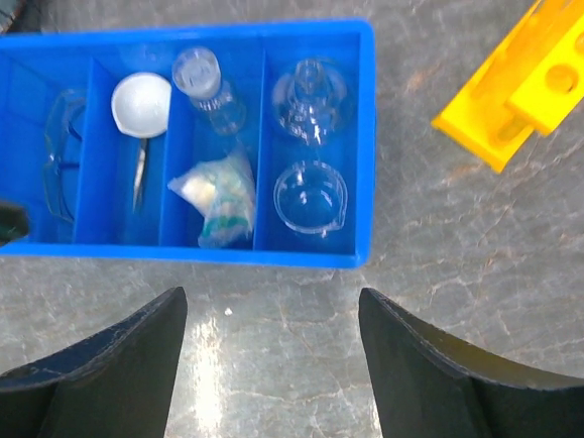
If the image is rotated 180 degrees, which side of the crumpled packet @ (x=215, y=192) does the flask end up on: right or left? Left
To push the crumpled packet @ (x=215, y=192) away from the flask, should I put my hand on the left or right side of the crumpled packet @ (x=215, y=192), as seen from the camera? Right
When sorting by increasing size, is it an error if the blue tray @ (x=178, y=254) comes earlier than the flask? Yes
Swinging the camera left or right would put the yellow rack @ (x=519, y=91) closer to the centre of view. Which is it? Right
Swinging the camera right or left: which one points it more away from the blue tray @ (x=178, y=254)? Right
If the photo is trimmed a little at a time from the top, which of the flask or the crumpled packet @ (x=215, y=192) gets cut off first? The flask
